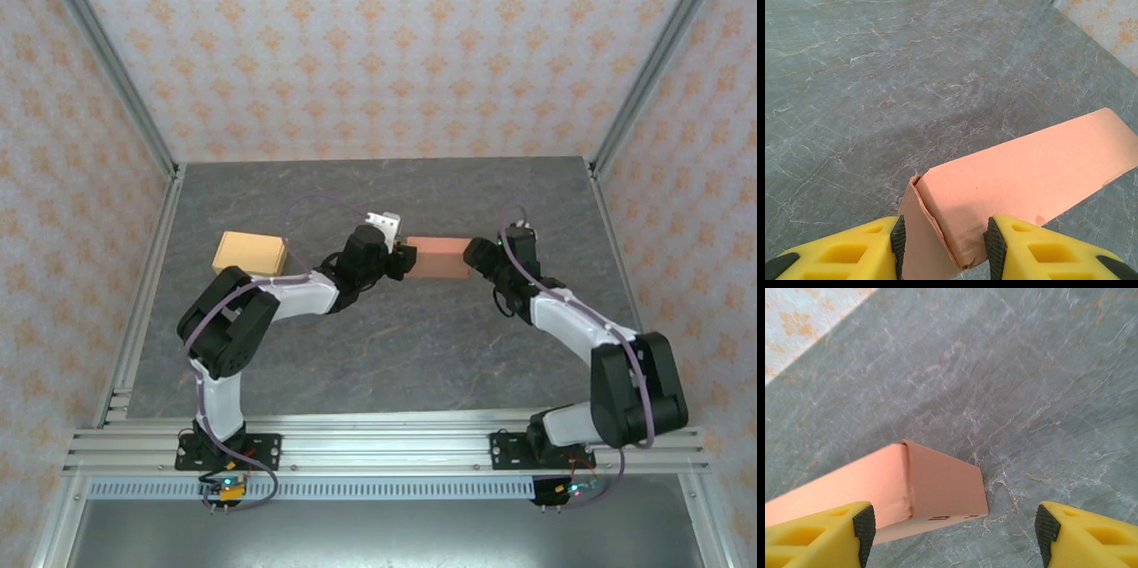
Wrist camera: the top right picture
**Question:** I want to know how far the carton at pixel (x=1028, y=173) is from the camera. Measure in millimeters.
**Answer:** 120 mm

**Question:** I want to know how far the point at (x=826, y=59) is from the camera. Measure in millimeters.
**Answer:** 257 mm

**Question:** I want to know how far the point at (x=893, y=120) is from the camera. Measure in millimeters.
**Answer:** 239 mm

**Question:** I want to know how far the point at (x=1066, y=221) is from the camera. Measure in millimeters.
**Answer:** 236 mm

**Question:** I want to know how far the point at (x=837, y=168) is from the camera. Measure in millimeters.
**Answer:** 196 mm

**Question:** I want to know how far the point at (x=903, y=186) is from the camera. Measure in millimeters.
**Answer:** 205 mm

